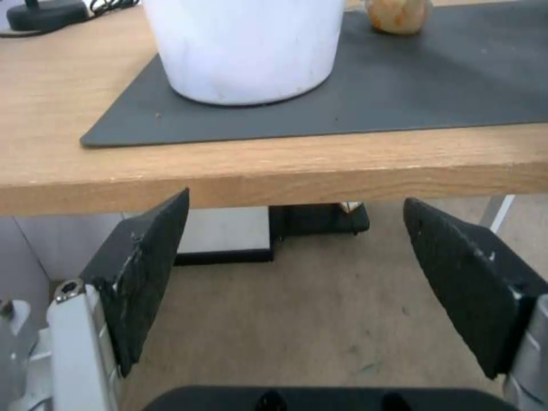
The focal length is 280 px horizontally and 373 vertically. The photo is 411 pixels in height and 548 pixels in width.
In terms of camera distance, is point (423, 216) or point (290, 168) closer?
point (423, 216)

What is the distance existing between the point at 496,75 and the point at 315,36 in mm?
205

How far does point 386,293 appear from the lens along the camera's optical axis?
1057mm

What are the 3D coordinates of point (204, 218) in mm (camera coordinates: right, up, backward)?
(-274, -35, -1123)

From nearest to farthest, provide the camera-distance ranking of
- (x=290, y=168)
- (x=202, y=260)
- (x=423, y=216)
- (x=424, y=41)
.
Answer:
(x=423, y=216)
(x=290, y=168)
(x=424, y=41)
(x=202, y=260)

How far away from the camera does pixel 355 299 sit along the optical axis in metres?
1.045

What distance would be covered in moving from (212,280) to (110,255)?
1098 mm

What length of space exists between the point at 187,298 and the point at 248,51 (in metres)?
0.985

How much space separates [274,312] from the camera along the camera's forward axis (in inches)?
40.50

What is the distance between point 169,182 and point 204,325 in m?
0.885

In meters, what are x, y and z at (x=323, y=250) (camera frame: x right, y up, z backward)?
(0.221, -0.145, -1.215)

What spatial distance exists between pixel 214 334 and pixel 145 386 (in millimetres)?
244

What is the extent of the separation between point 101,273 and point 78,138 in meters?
0.222

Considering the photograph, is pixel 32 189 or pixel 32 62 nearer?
pixel 32 189

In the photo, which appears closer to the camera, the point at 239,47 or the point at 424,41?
the point at 239,47

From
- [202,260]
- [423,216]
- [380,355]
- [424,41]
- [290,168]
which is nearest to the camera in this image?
[423,216]

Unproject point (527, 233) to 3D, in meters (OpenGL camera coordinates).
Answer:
(1.112, -0.090, -1.197)

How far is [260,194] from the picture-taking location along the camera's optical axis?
21.5cm

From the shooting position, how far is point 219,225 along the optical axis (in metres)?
1.141

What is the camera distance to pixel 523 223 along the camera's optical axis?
1.232 m

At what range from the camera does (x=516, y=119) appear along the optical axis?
233 millimetres

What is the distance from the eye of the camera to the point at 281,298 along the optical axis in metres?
1.067

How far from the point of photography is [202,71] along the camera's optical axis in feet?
0.818
